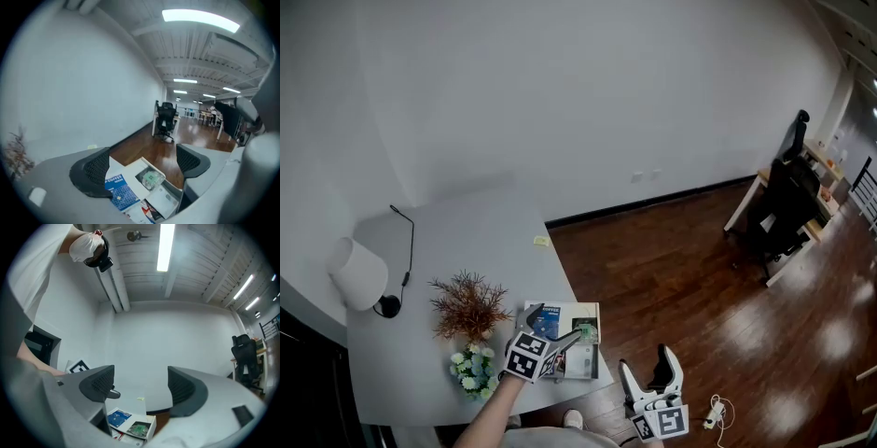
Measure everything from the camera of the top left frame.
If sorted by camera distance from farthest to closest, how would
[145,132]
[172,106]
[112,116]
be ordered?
[145,132] → [172,106] → [112,116]

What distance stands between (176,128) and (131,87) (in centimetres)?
166.3

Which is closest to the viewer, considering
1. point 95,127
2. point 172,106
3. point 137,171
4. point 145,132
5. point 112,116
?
point 137,171

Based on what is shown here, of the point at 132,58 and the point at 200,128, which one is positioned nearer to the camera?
the point at 132,58

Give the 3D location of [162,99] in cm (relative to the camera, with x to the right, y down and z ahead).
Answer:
(156.0, -91.3, 447.4)

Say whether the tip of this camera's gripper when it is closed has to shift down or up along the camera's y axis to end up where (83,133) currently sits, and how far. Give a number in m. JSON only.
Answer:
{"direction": "down", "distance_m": 0.253}

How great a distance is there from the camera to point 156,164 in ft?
3.220

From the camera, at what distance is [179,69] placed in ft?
8.519

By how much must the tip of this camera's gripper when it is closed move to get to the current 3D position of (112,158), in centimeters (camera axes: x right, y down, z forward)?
(-17.2, 21.9, 21.1)

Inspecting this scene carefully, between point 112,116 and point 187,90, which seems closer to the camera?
point 112,116

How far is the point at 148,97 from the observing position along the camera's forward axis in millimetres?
2463

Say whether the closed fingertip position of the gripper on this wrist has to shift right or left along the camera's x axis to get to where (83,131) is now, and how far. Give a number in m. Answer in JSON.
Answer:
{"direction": "left", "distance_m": 0.822}

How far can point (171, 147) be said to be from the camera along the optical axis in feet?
4.843

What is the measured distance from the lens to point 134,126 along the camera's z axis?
6.278ft

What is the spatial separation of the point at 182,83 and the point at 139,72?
12.272 feet

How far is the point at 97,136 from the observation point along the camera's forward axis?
0.949 meters

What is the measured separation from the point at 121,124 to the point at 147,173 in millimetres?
1304

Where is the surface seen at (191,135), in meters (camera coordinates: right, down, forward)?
(1.954, 0.891, 2.059)

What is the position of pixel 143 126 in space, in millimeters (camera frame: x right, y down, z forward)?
(109, 539, 2456)

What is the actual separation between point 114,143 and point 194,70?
4153mm

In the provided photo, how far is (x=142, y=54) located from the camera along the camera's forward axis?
1594 millimetres

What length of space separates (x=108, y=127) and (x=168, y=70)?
3.719 metres

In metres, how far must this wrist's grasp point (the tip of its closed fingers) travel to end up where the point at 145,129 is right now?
2.344

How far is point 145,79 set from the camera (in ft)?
6.720

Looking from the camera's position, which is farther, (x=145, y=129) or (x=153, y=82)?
(x=153, y=82)

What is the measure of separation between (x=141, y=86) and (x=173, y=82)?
338.8 cm

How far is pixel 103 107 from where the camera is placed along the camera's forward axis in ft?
3.288
